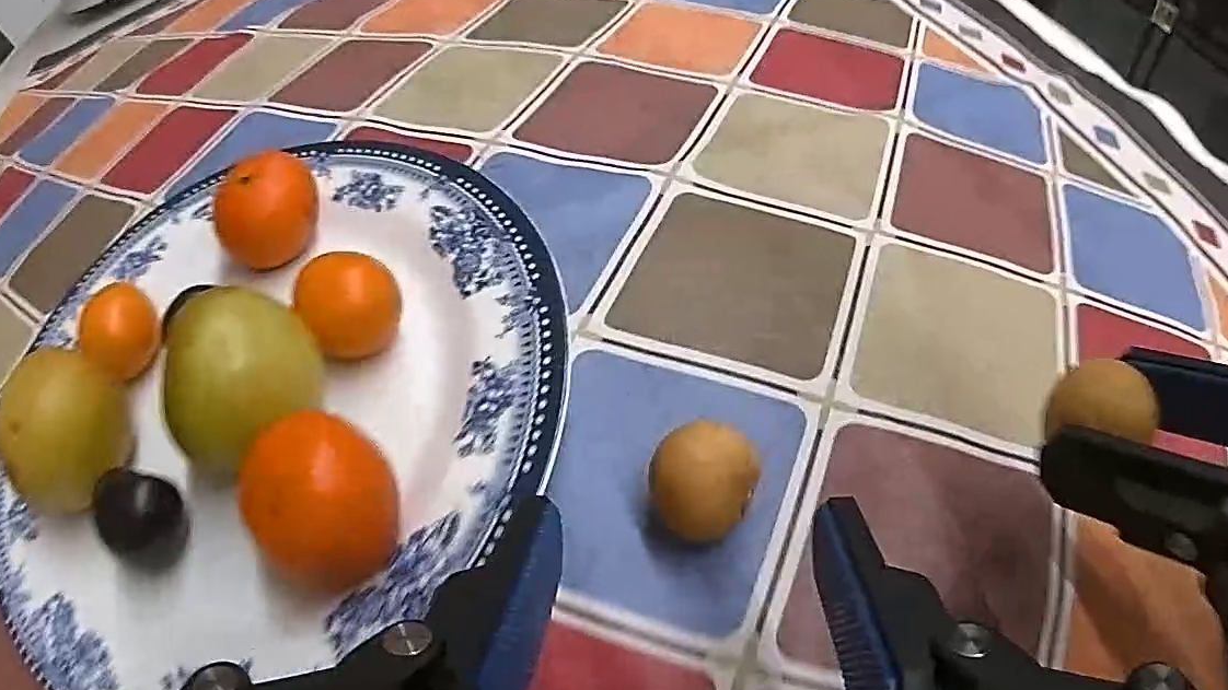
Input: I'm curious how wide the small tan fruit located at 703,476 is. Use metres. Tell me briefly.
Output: 0.024 m
